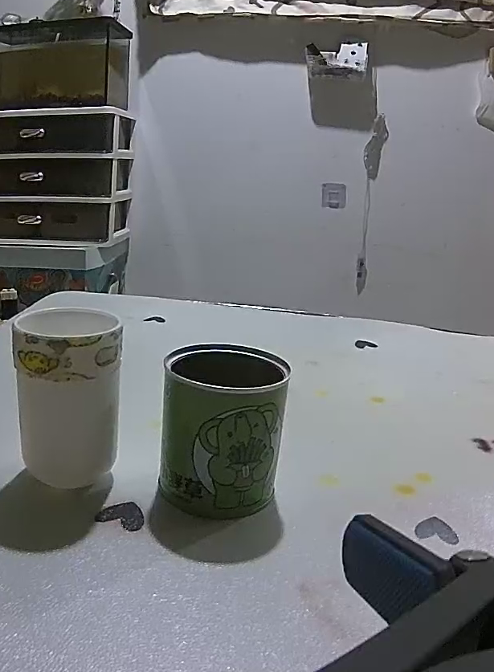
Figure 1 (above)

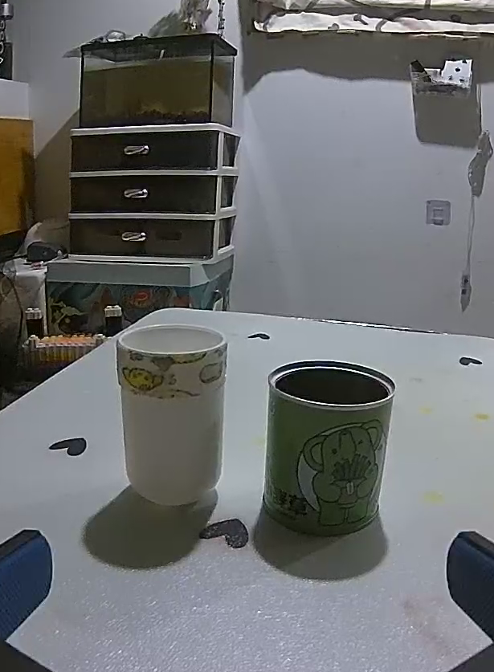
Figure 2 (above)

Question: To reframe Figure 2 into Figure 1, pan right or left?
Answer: Right

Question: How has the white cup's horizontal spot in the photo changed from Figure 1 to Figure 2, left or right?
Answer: Right

